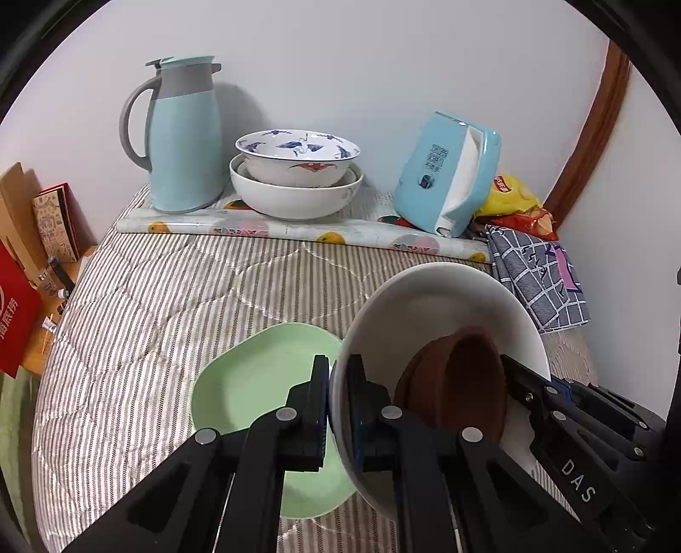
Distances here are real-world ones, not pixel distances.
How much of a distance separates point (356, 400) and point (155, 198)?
41.2cm

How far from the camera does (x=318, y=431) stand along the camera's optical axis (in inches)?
2.86

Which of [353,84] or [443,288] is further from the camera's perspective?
[353,84]

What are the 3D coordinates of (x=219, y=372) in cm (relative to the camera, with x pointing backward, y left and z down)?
(-18.4, 9.1, 6.0)

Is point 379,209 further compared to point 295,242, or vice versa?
point 379,209

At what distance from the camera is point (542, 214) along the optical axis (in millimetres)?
393

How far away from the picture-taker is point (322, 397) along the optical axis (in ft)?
0.282

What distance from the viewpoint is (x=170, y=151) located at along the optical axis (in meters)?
0.260

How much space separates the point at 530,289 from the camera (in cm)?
31.4

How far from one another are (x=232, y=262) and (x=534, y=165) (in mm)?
697

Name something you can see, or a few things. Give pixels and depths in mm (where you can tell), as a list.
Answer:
- fruit-print mat (297,232): 332 mm
- teal thermos jug (183,136): 256 mm
- large white bowl (430,306): 131 mm
- small brown bowl (463,383): 123 mm
- blue-patterned bowl (297,155)
- blue kettle (447,174): 333 mm

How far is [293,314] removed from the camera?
27.6 centimetres

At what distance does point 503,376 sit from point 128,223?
456 mm

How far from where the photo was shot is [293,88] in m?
0.330

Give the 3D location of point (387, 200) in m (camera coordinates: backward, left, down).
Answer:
(-0.465, -0.095, -0.180)

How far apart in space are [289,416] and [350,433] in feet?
0.070

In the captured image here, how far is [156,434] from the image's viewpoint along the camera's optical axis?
0.167 meters

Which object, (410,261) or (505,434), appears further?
(410,261)
